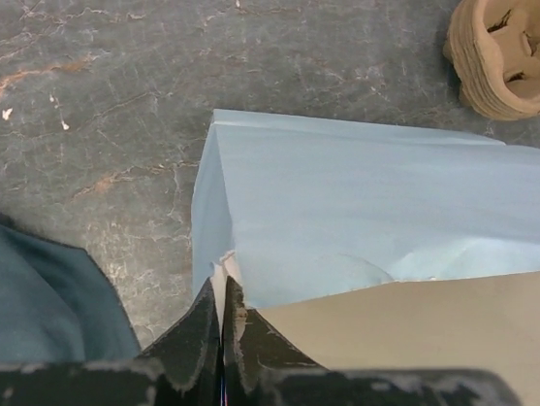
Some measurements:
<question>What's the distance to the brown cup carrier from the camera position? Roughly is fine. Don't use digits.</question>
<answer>Thirty-five centimetres.</answer>
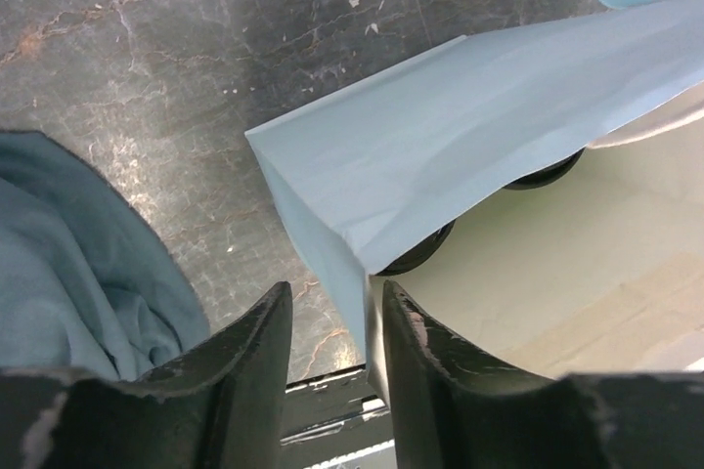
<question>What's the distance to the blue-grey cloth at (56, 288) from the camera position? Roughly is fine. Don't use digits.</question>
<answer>Twenty-four centimetres.</answer>
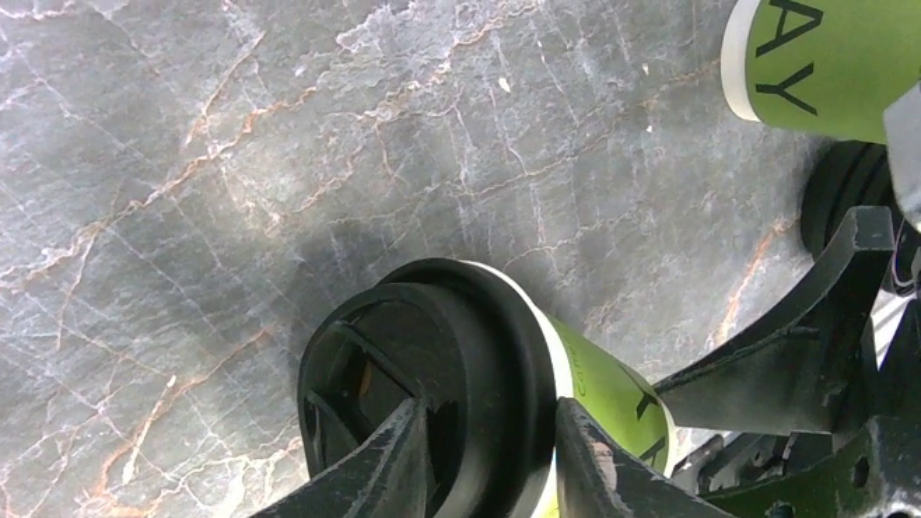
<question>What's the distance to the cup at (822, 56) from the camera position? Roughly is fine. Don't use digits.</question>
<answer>Twenty-three centimetres.</answer>
